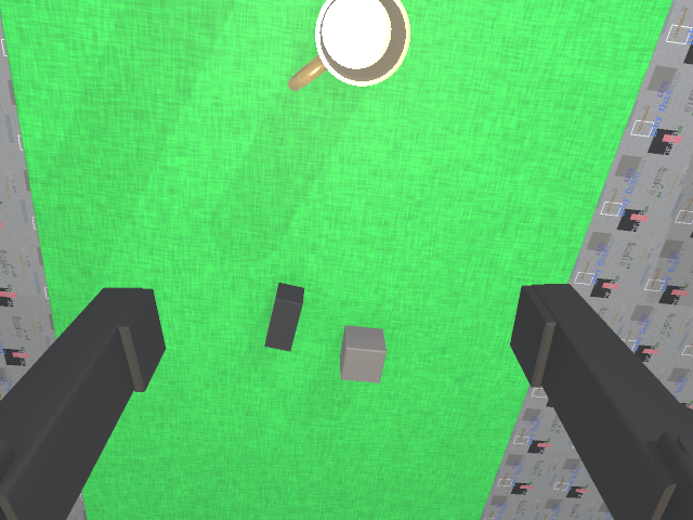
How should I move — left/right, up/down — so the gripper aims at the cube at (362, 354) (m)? About 0.025 meters to the right and 0.285 meters down.
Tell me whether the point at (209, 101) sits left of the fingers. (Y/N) Y
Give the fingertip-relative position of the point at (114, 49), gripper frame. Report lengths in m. Looks like 0.200 meters to the left, 0.024 meters up and 0.389 meters forward.
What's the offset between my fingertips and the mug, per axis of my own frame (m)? It's 0.019 meters to the right, 0.029 meters up and 0.387 meters forward.
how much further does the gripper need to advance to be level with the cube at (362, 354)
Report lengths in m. I'd say 0.337 meters.
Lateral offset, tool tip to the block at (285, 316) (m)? Probably 0.058 meters to the left.
